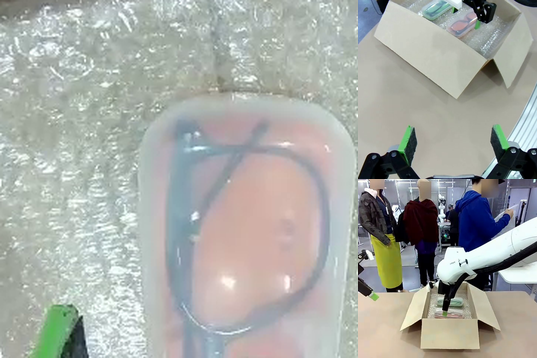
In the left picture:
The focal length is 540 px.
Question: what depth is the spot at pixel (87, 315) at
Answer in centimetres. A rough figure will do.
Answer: Looks like 20 centimetres.

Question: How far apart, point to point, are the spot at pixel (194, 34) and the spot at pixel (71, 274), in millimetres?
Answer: Somewhere around 96 millimetres.

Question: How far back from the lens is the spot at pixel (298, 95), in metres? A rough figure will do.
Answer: That's 0.16 metres.

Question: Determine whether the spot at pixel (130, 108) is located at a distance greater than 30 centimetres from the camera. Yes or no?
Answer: No

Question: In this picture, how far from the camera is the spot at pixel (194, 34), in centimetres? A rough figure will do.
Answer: Looks like 16 centimetres.

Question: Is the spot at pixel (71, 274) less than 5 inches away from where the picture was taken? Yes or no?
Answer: No

